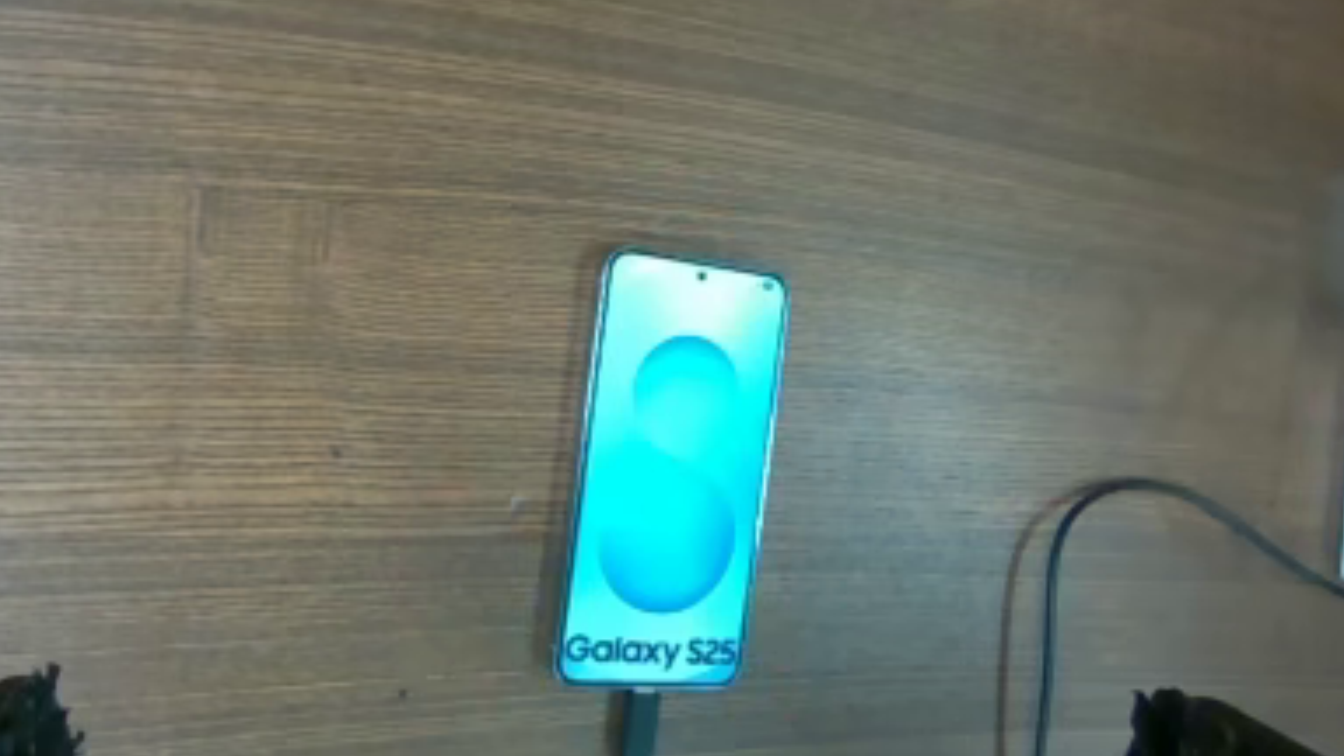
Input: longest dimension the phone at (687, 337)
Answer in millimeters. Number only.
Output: 144
